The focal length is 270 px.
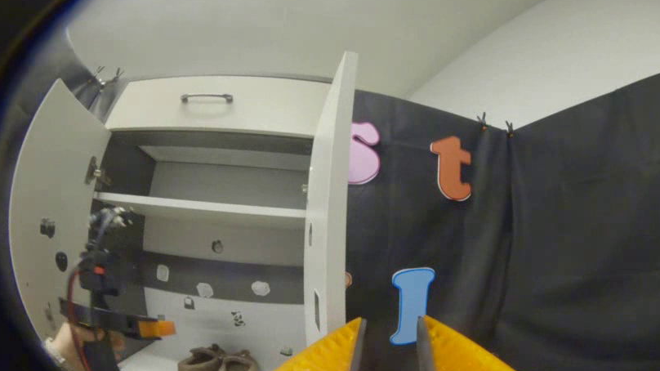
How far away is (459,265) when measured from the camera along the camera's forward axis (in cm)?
73.9

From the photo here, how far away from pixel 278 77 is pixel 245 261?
513 mm

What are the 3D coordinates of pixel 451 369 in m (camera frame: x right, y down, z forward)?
(0.045, 0.086, 0.074)

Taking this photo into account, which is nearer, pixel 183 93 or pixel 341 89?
pixel 341 89

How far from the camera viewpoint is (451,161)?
84.9 centimetres

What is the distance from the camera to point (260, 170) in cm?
71.0

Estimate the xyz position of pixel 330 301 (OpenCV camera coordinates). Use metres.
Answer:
(-0.003, 0.090, 0.165)

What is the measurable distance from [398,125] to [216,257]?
74.8cm

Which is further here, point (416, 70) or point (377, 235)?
point (416, 70)

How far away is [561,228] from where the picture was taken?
59.8cm

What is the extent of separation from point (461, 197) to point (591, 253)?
50.5 centimetres

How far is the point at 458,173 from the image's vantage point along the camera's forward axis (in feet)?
2.735

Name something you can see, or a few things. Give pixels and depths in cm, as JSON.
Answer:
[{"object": "handle", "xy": [207, 98], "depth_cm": 47.2}]

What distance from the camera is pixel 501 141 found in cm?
94.6

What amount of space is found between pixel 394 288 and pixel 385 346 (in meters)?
0.220

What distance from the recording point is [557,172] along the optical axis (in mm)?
680

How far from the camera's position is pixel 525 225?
735mm

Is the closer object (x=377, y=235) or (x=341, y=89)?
(x=341, y=89)
